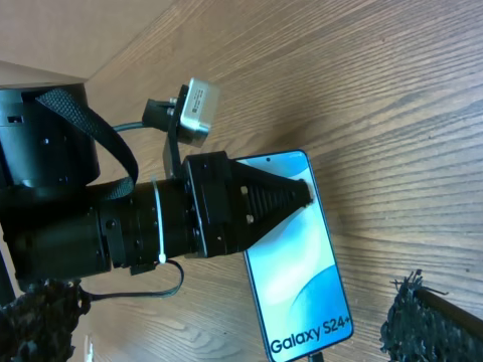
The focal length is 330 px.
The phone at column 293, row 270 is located 170 mm from the end effector's fingertips.
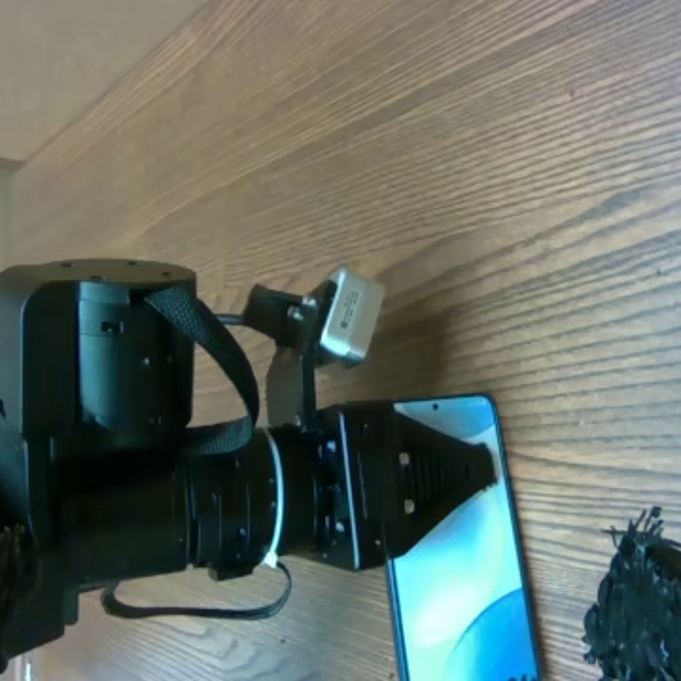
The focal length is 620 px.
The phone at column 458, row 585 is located 239 mm from the end effector's fingertips.
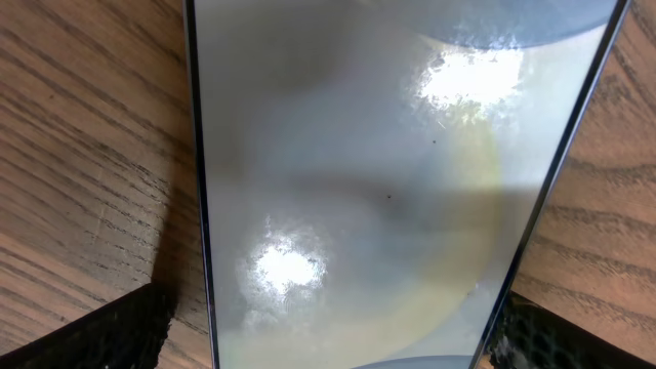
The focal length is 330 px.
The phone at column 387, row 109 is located 57 mm from the end effector's fingertips.
